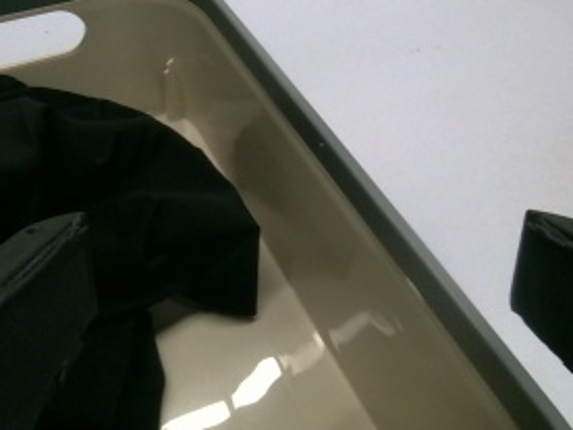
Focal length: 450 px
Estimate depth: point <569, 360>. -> 3.2 inches.
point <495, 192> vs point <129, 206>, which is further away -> Point <495, 192>.
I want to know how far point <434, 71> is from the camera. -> 12.8 inches.
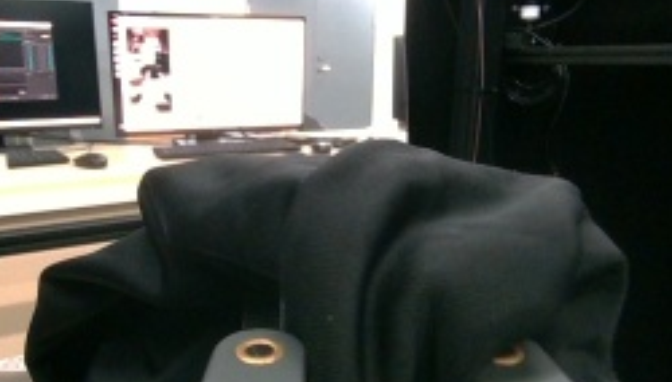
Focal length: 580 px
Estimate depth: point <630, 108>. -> 55.7 inches.
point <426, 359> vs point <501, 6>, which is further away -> Point <501, 6>.
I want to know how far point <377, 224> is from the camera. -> 3.2 inches.
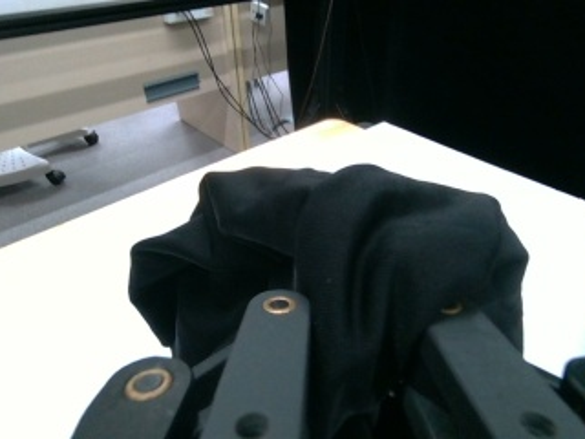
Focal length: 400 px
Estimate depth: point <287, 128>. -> 73.5 inches.
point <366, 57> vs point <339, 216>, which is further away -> Point <366, 57>.
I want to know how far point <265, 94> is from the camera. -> 67.4 inches.
